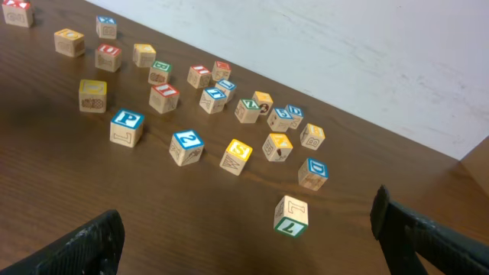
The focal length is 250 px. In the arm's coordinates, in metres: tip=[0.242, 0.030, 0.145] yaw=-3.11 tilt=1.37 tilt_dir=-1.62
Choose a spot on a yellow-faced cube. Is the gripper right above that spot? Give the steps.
Yellow-faced cube: at (238, 151)
Going straight down, the gripper lands: below the picture
Error right in the picture ≈ 0.037 m
Error up in the picture ≈ 0.189 m
Picture right, in the arm's axes = (cos(yaw), sin(yaw)) = (cos(-3.11), sin(-3.11)) = (-1.000, -0.032)
Picture up, in the arm's axes = (-sin(yaw), cos(yaw)) = (0.032, -1.000)
Move = error right × picture right + error up × picture up = 0.037 × (-1.000, -0.032) + 0.189 × (0.032, -1.000) = (-0.031, -0.190) m
Target = tip + move = (0.242, 0.030) + (-0.031, -0.190) = (0.211, -0.160) m
Length of the move = √((-0.031)² + (-0.190)²) = 0.193 m
Lined up (within 0.02 m)? 0.193 ≥ 0.02, so no
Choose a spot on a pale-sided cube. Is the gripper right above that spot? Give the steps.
Pale-sided cube: at (187, 143)
Going straight down, the gripper lands: below the picture
Error right in the picture ≈ -0.027 m
Error up in the picture ≈ 0.177 m
Picture right, in the arm's axes = (cos(yaw), sin(yaw)) = (cos(-3.11), sin(-3.11)) = (-1.000, -0.032)
Picture up, in the arm's axes = (-sin(yaw), cos(yaw)) = (0.032, -1.000)
Move = error right × picture right + error up × picture up = -0.027 × (-1.000, -0.032) + 0.177 × (0.032, -1.000) = (0.033, -0.176) m
Target = tip + move = (0.242, 0.030) + (0.033, -0.176) = (0.275, -0.146) m
Length of the move = √(0.033² + (-0.176)²) = 0.179 m
Lined up (within 0.02 m)? 0.179 ≥ 0.02, so no
